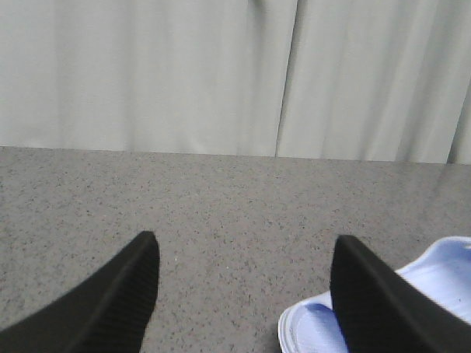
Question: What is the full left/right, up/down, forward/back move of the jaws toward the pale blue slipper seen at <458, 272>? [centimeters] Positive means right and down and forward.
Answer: [20, 16, 20]

